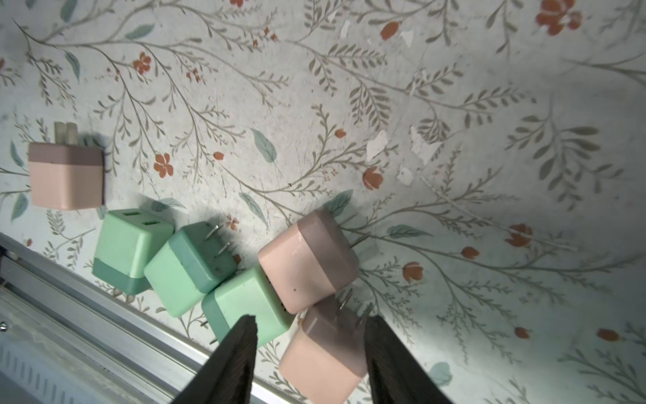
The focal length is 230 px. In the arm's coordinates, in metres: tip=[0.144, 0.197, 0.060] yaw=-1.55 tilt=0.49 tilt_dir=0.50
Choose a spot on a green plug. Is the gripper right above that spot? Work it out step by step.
Green plug: at (249, 308)
Where the gripper would land: (327, 299)
Offset right in the image ~ -0.046 m
Offset up in the image ~ -0.010 m
Image right, in the arm's axes = (cos(yaw), sin(yaw)) = (cos(-1.55), sin(-1.55)) = (0.021, -1.000)
Image up, in the arm's axes = (-sin(yaw), cos(yaw)) = (1.000, 0.021)
Move = offset right * image right + offset up * image up = -0.046 * (0.021, -1.000) + (-0.010) * (1.000, 0.021) = (-0.011, 0.046) m
Target = tip + move = (0.144, 0.197) + (-0.011, 0.046) = (0.133, 0.243) m
Length of the move = sqrt((-0.011)**2 + 0.046**2) = 0.047 m
Lined up (within 0.02 m)? 0.047 >= 0.02, so no
